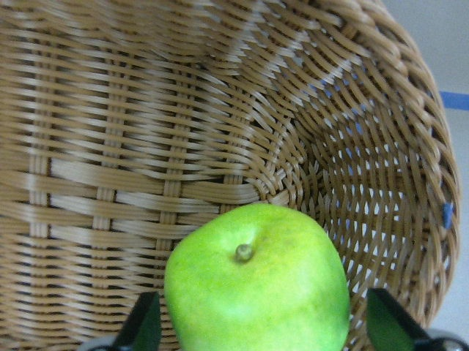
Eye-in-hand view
To line up on the apple @ (256, 281), the camera view shows the gripper should go up.
